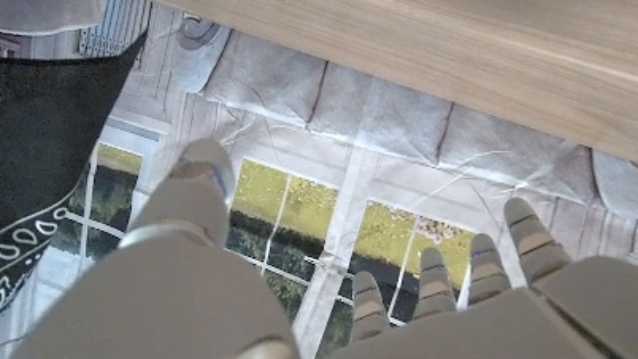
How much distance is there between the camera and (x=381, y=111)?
0.48 metres

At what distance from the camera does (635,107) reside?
0.27 m

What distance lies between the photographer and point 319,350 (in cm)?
43.2

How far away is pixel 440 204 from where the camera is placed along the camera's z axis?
0.42m

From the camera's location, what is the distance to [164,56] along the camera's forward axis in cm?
63.1

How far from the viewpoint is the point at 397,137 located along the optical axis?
0.47 meters

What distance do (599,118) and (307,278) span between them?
0.38m

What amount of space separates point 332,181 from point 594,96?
0.31 metres

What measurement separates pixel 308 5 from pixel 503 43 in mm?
195

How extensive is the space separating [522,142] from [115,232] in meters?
0.64

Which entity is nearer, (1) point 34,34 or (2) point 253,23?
(2) point 253,23

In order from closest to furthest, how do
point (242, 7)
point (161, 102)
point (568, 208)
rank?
point (568, 208)
point (242, 7)
point (161, 102)

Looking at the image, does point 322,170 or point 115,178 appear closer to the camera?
point 322,170

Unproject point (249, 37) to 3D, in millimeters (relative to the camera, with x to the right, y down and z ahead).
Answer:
(-95, -189, 577)

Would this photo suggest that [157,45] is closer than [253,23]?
No

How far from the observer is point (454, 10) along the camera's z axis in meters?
0.28

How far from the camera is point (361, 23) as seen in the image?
0.37 meters

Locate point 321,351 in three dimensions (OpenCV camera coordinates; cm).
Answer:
(0.4, 20.1, 43.1)

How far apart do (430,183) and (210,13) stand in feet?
1.21

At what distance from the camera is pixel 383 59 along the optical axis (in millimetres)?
423

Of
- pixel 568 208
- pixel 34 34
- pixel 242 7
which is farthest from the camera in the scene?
pixel 34 34

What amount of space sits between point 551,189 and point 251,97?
1.401 feet

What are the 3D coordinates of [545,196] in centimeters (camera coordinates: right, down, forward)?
(27.0, 1.7, 38.4)
